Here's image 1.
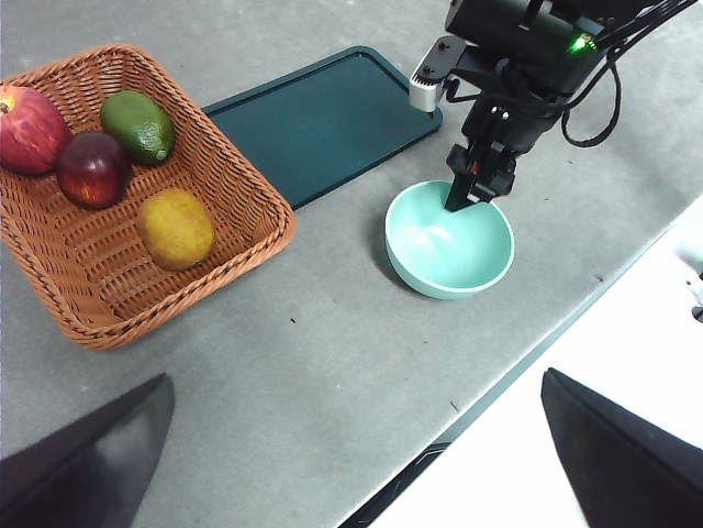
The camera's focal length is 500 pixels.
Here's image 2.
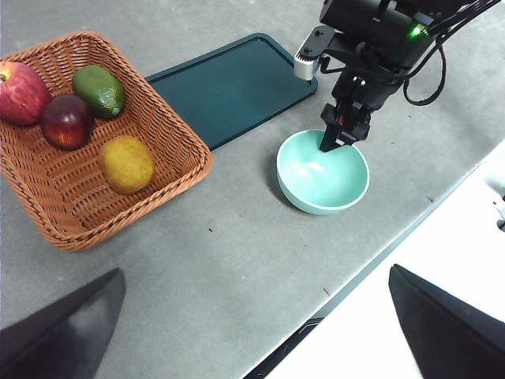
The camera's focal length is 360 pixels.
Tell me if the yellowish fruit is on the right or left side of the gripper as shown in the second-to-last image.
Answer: Left.
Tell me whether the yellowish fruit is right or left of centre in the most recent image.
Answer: Left.
